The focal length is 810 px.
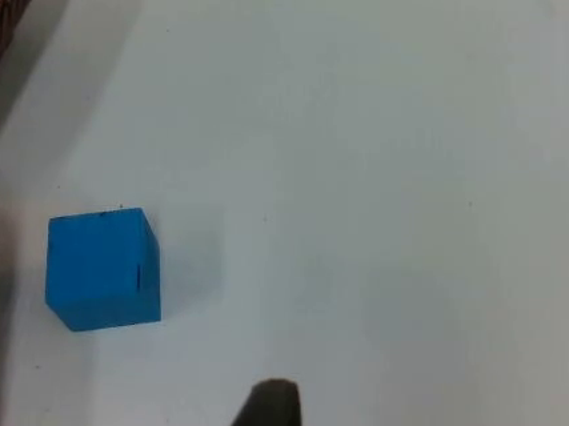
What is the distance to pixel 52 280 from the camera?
17.25 inches

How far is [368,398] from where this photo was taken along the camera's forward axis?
0.444 m

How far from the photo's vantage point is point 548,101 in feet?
1.737

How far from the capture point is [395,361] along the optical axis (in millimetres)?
453

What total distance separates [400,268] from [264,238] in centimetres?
8.5

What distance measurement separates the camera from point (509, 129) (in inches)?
20.51

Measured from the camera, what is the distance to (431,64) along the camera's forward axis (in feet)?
1.809

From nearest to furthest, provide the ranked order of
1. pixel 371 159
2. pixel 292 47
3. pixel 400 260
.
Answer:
pixel 400 260 < pixel 371 159 < pixel 292 47

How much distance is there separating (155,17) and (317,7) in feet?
0.380

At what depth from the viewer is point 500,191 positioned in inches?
19.69

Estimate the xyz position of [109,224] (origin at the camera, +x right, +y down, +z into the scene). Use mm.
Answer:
(-95, 6, 451)

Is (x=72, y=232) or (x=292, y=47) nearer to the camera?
(x=72, y=232)

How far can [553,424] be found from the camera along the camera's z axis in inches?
16.91

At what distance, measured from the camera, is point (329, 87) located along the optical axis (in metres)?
0.548

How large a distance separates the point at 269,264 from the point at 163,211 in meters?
0.077

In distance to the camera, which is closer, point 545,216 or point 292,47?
point 545,216

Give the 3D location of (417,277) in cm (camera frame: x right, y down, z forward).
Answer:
(7.9, 3.8, 47.6)

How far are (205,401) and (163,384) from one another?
2.7cm

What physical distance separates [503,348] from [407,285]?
65 mm

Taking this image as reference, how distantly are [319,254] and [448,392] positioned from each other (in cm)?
11.1

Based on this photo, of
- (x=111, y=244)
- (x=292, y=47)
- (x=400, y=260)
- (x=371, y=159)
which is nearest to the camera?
(x=111, y=244)

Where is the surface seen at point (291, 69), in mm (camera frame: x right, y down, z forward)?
(5, -98, 557)
